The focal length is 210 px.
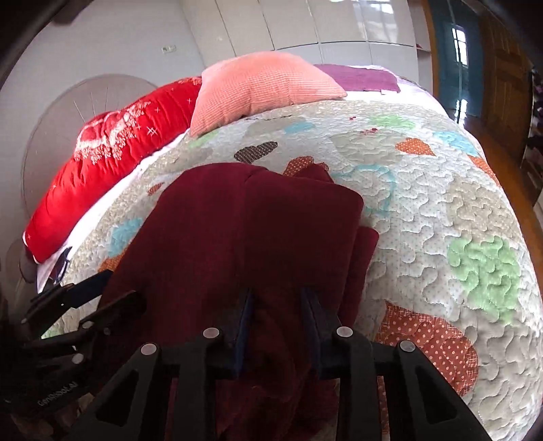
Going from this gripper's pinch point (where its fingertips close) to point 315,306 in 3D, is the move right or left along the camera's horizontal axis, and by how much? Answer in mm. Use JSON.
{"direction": "right", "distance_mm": 19}

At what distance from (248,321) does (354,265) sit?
0.08 metres

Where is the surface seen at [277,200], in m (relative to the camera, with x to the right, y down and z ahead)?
(0.004, -0.027, 0.143)

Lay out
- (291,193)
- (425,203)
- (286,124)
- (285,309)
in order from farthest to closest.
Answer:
(286,124) > (425,203) > (291,193) > (285,309)

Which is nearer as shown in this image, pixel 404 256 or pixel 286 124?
pixel 404 256

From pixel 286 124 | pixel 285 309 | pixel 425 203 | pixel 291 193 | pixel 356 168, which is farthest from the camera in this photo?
pixel 286 124

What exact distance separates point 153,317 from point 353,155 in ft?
0.94

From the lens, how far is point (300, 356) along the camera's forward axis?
9.0 cm

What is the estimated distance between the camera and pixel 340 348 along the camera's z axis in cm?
6.8

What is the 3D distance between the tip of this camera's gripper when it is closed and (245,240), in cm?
4.0

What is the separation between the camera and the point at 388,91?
45.1cm

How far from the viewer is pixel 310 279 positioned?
0.11 metres

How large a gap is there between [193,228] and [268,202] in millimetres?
59

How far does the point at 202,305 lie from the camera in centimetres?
11.5

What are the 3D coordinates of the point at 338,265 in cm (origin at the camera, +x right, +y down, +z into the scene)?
(3.9, 1.5, 11.7)

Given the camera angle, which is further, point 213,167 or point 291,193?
point 213,167

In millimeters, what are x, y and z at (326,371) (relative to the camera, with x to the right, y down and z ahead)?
(19, 46, 61)

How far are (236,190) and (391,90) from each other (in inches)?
25.78

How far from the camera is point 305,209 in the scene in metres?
0.14

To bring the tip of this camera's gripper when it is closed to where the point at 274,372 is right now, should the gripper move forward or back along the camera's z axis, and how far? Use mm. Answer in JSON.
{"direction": "back", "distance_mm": 44}

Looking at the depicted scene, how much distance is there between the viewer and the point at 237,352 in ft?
0.23

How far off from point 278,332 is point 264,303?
1.8 centimetres

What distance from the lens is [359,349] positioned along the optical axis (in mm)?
63

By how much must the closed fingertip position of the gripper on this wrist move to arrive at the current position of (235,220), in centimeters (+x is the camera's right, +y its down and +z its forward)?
(-2.6, -4.9, 1.5)

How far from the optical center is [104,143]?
419 mm

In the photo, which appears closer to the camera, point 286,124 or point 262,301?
point 262,301

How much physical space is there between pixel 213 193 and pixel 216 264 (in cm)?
6.8
